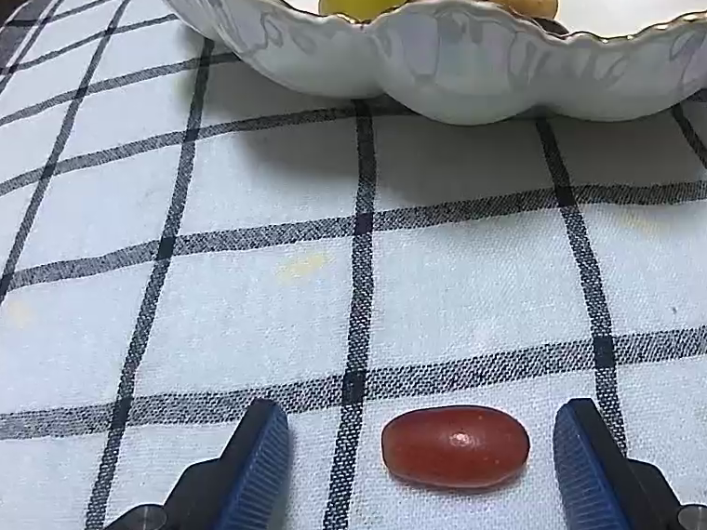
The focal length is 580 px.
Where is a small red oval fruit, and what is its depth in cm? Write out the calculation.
Pixel: (460, 443)
Endpoints: (381, 446), (528, 446)
Span in the image = 528 - 381 = 147 px
True span: about 3.0 cm
Depth = focal length * true span / span in the image = 580 * 3.0 / 147 = 11.8 cm
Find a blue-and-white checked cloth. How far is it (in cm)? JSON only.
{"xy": [129, 238], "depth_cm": 16.1}
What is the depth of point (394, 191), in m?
0.172
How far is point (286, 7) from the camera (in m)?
0.125
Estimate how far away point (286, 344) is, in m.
0.139
